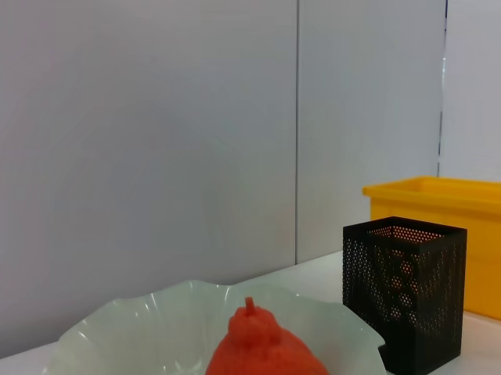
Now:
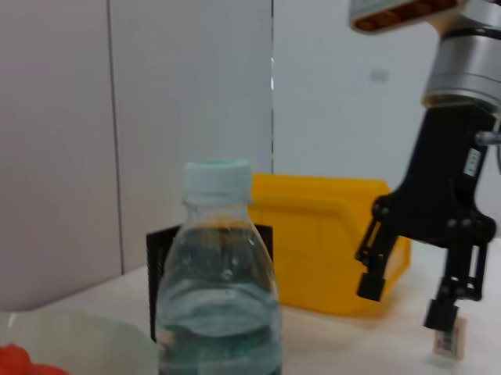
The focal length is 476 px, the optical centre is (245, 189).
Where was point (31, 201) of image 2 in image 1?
[229, 193]
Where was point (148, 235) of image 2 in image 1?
[345, 227]
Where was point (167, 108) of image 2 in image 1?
[341, 112]
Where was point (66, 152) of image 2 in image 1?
[257, 152]
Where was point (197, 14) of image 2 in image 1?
[374, 20]
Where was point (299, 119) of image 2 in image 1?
[471, 122]
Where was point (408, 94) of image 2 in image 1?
out of view
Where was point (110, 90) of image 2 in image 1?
[295, 96]
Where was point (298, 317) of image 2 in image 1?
[481, 322]
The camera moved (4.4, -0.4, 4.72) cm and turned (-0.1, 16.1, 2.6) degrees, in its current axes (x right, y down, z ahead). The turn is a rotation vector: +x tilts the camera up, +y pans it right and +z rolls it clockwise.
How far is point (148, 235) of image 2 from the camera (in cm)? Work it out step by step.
Match in image 1: (345, 227)
Lens distortion: small
Without the rotation = (345, 227) rotated by (0.1, -16.1, -2.6) degrees = (211, 224)
Shift in x = 211 - 148 = 63 px
Pixels from centre = 211 - 245 = -34 px
Depth = (focal length * move right - pixels from centre * move ahead) / shift = (476 * 4.4 - (-34) * 4.72) / 63 = (2094.4 - (-160.48)) / 63 = 2254.88 / 63 = 35.8 cm
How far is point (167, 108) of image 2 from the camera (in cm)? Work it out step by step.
Match in image 1: (341, 112)
Lens distortion: small
Without the rotation = (341, 112) rotated by (0.1, -16.1, -2.6) degrees = (202, 111)
Shift in x = 202 - 167 = 35 px
Pixels from centre = 202 - 245 = -43 px
Depth = (focal length * move right - pixels from centre * move ahead) / shift = (476 * 4.4 - (-43) * 4.72) / 35 = (2094.4 - (-202.96)) / 35 = 2297.36 / 35 = 65.6 cm
